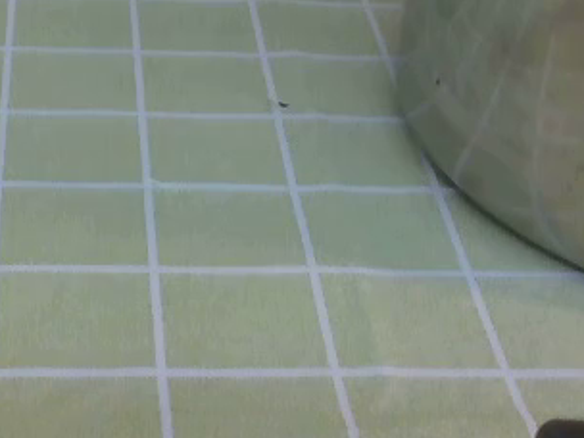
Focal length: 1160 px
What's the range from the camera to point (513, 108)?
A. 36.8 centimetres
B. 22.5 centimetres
A. 36.8 centimetres

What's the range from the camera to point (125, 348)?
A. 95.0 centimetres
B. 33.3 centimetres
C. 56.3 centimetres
B. 33.3 centimetres

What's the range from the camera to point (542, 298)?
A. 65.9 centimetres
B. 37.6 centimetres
B. 37.6 centimetres

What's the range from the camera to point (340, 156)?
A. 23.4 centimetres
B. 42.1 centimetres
B. 42.1 centimetres

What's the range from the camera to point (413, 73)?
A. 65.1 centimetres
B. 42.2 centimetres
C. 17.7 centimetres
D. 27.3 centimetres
B. 42.2 centimetres

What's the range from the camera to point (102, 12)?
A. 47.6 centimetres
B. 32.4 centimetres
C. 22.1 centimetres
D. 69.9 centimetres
A. 47.6 centimetres

